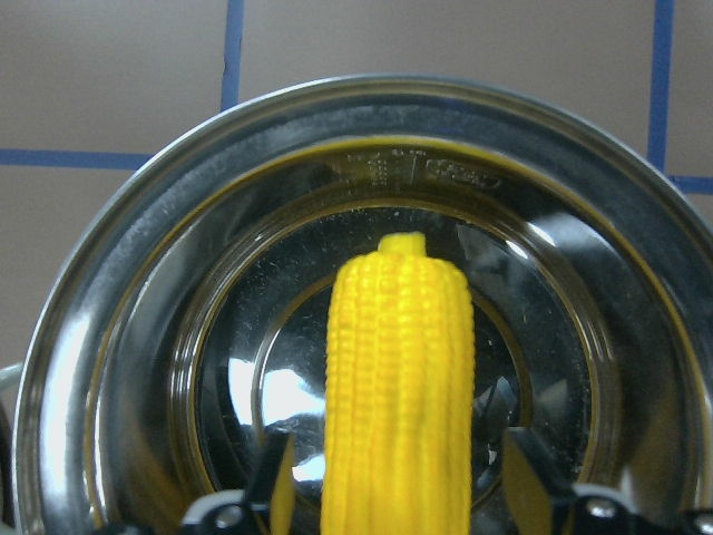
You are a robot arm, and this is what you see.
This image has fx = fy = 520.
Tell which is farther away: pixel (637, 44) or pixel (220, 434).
pixel (637, 44)
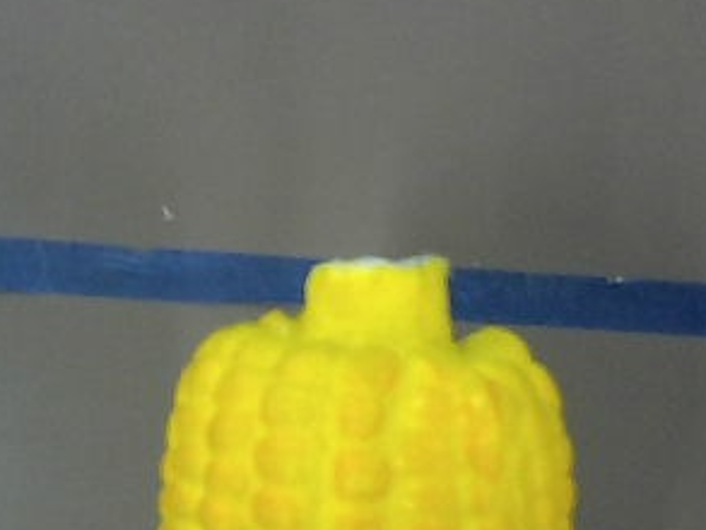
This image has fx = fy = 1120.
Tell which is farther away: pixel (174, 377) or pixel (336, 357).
pixel (174, 377)
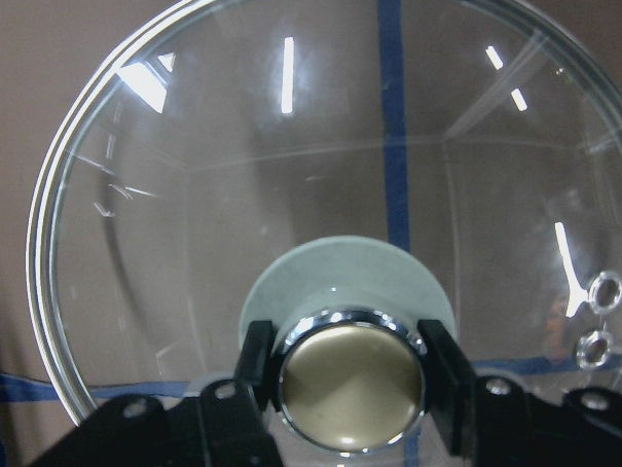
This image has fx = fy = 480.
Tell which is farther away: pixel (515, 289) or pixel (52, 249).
pixel (515, 289)
